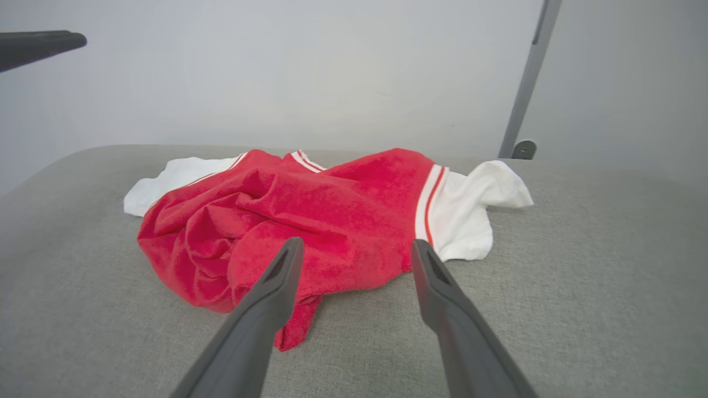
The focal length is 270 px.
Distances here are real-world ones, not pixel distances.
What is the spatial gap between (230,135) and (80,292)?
1.608ft

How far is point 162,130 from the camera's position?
28.11 inches

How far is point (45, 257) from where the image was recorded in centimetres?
29.9

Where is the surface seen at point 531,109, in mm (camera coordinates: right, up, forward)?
(334, 167, 502)

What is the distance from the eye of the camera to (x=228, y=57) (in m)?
0.545

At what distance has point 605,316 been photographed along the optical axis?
0.201m

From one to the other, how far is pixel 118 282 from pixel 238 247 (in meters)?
0.175

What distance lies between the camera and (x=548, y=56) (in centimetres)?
43.3

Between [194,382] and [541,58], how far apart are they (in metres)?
0.577

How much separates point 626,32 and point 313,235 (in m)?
0.558

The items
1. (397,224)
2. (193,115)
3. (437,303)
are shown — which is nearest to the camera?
(437,303)

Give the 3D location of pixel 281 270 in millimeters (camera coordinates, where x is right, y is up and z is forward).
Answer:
(-23, -24, 90)

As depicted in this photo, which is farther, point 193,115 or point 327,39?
point 193,115

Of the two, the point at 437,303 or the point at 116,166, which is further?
the point at 116,166

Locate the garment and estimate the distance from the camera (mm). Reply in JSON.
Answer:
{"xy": [310, 216], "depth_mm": 212}

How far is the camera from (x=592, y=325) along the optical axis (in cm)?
19.7

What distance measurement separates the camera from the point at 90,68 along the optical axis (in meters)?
0.629

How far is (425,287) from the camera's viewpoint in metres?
0.088
